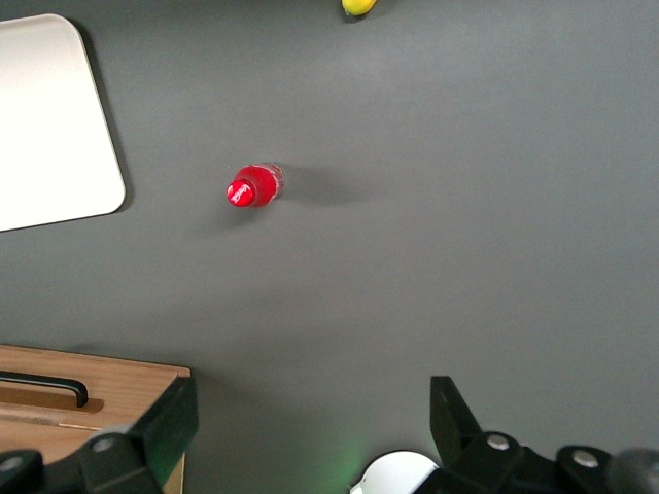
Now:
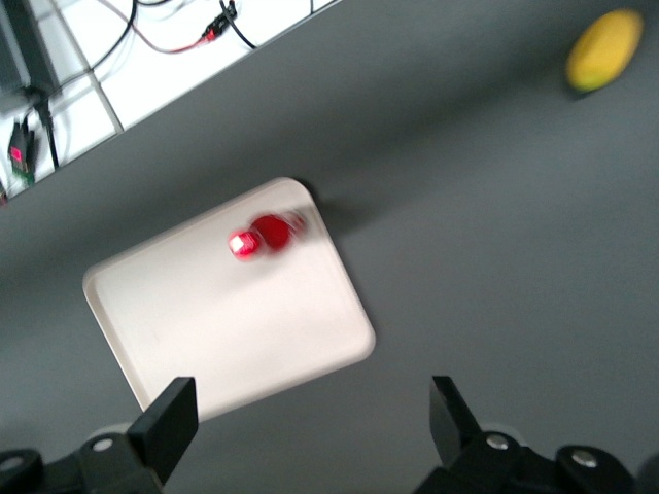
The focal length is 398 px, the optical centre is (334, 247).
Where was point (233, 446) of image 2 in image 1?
out of view
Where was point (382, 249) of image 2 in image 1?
[155, 124]
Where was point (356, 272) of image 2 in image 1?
[126, 140]
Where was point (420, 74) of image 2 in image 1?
out of view
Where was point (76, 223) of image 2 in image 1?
out of view
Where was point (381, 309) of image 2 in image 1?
[146, 182]
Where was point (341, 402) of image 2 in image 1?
[96, 266]
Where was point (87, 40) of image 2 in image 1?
out of view
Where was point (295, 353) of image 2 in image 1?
[56, 209]
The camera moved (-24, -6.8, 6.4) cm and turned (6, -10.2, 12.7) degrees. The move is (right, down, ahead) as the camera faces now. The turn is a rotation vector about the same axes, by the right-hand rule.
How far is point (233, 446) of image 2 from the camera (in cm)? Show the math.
Match in image 1: out of view, so can't triangulate
Estimated depth ≈ 60.6 cm
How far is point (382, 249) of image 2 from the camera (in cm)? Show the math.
Match in image 1: (155, 124)
Lens distortion: small
With the camera's turn undone = (155, 124) rotated by (-6, 10.2, -12.7) degrees = (221, 205)
Shift in x = 221 − 382 = -161 px
Pixels from centre = 221 − 334 = -113 px
Depth = (focal length × move right − pixels from centre × move ahead) ÷ shift = (398 × (-24) − (-113) × 6.4) ÷ (-161) = (-9552 − (-723.2)) ÷ (-161) = -8828.8 ÷ (-161) = 54.8 cm
